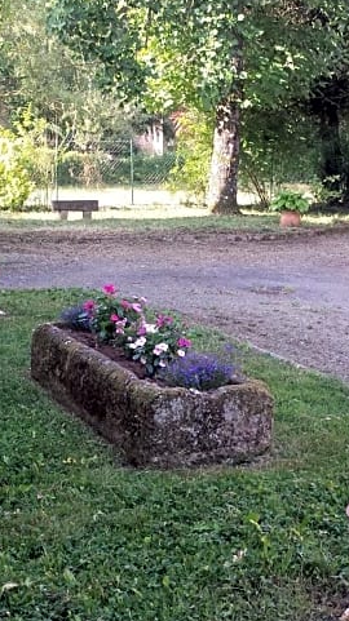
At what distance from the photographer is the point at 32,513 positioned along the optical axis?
3.56 meters

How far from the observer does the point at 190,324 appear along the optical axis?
7462 millimetres

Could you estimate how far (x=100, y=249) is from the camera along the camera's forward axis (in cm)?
1275

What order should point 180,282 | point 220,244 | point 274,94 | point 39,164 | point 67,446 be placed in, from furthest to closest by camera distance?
point 39,164, point 274,94, point 220,244, point 180,282, point 67,446

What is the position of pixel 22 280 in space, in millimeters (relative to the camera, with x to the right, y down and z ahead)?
(-1587, -307, 9638)

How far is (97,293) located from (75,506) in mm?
4984

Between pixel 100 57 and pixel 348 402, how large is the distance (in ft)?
35.7

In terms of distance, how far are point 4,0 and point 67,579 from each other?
1807cm

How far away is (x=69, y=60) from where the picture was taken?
21931 mm

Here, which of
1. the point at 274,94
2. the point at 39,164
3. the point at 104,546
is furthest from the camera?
the point at 39,164

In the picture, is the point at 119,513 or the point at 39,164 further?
the point at 39,164

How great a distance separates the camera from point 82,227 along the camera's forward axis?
14.2 metres

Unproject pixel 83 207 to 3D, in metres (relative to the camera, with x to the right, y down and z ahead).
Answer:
(-1.70, -1.92, 17.21)

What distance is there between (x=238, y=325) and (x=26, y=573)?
4.80 m

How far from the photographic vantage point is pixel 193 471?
161 inches

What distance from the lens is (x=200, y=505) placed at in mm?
3681

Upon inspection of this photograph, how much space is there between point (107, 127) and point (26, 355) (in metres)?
18.0

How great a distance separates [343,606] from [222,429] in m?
1.34

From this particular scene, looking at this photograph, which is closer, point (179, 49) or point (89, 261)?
point (89, 261)

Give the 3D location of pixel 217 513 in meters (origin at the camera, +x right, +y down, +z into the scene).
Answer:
(0.17, 0.81, 3.60)

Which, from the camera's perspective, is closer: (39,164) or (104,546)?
(104,546)

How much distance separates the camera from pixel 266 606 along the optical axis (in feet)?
9.59

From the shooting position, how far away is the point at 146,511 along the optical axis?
11.8 ft
